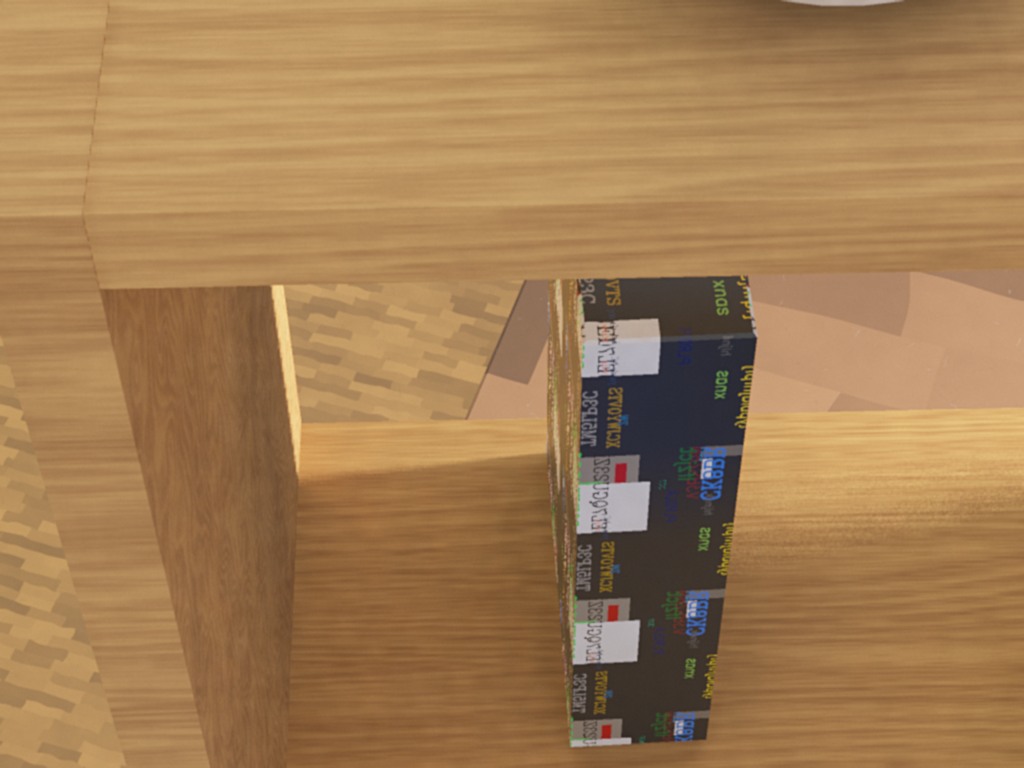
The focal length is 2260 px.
- Where along the depth axis is point (642, 641), counting from the camera?
- 0.588m
- Estimate how far from the lens point (726, 521) is.
- 0.547m
- the depth at point (742, 497)?
- 0.684m
- What is the distance between the camera and point (760, 293)?
- 1.169m
- What depth would a depth sensor at the camera report for point (531, 609)?
- 0.660m
- farther from camera: point (283, 473) than point (964, 279)? Return a boolean.
- false
